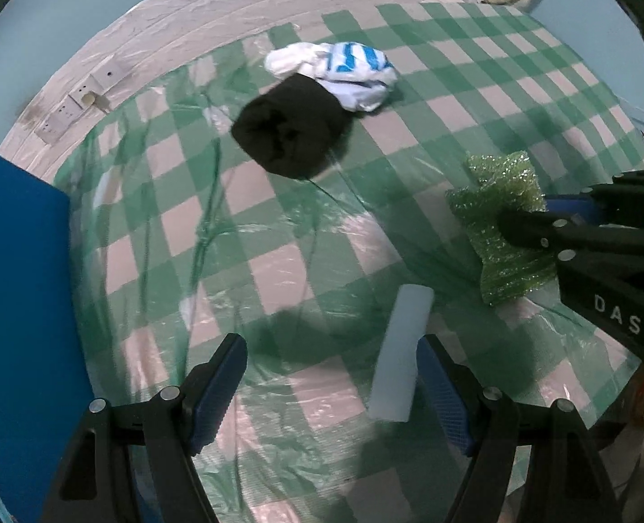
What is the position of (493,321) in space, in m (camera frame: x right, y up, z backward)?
(0.094, -0.033, -0.128)

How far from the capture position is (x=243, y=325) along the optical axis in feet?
0.47

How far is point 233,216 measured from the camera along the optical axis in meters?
0.16

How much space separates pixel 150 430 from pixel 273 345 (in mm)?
90

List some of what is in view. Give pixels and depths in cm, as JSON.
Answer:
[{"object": "white cylinder", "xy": [401, 356], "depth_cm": 12.9}, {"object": "rolled black cloth", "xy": [291, 125], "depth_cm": 13.6}]

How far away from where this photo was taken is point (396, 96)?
0.18 meters

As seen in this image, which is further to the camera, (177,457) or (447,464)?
(447,464)

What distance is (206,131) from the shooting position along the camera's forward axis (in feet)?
0.59

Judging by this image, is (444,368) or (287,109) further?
(287,109)

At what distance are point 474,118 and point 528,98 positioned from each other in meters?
0.08

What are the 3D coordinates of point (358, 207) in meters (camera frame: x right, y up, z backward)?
(0.021, 0.031, -0.159)

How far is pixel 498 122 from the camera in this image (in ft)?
0.55

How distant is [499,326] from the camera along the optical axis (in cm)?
12.6

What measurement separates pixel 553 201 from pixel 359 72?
0.13m

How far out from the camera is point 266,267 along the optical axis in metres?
0.15

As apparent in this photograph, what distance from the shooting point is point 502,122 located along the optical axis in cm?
16.7

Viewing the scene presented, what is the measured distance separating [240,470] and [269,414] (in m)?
0.04

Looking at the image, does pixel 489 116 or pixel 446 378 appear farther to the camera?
pixel 489 116
